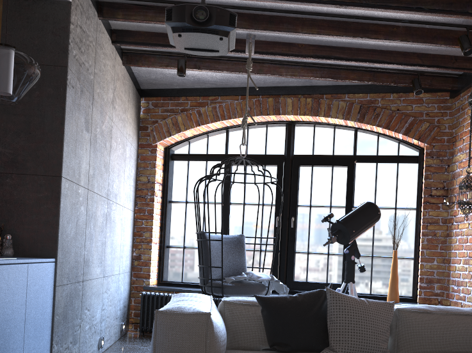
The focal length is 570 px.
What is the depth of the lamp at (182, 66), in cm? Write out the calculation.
Edge pixels: (182, 56), (181, 77)
Actual size ≈ 19.3 cm
Size in the image = √((182 - 181)² + (77 - 56)²) = 21 px
Distance from the camera = focal length · actual size / size in the image = 570 · 19.3 / 21 = 523.9 cm
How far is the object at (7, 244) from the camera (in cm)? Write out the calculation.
Edge pixels: (7, 234), (7, 257)
Actual size ≈ 13.6 cm
Size in the image = 257 - 234 = 23 px
Distance from the camera = focal length · actual size / size in the image = 570 · 13.6 / 23 = 337.0 cm
